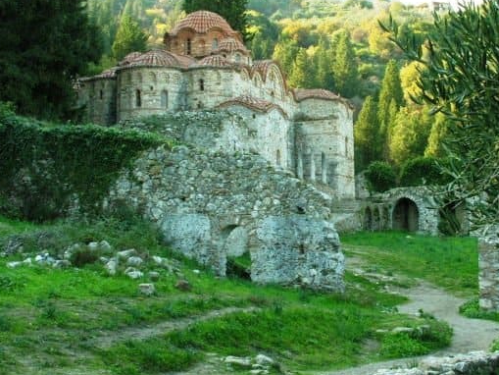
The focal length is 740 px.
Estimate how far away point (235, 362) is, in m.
8.48
